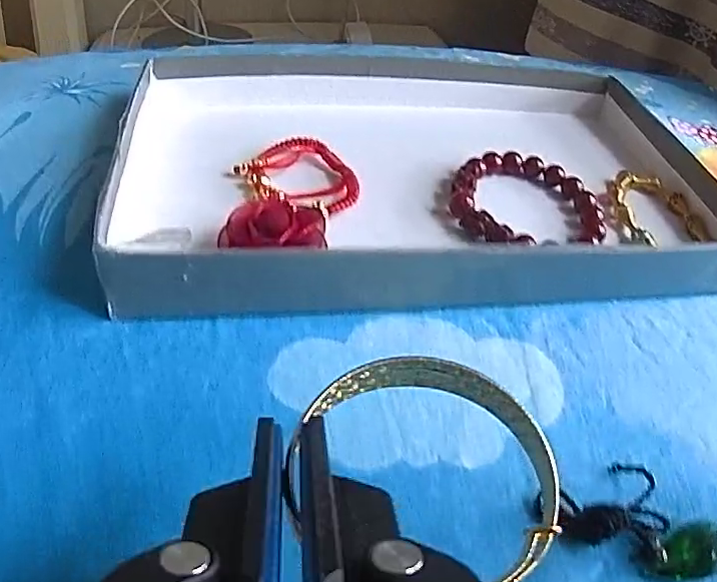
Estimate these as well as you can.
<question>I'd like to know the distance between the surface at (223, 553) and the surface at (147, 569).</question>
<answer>0.4 inches.</answer>
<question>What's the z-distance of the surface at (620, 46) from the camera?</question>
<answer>24.3 inches.</answer>
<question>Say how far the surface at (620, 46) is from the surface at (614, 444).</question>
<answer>22.4 inches.</answer>
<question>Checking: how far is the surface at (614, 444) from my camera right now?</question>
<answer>7.8 inches.</answer>
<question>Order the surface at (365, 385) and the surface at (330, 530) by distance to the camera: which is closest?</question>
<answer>The surface at (330, 530).</answer>
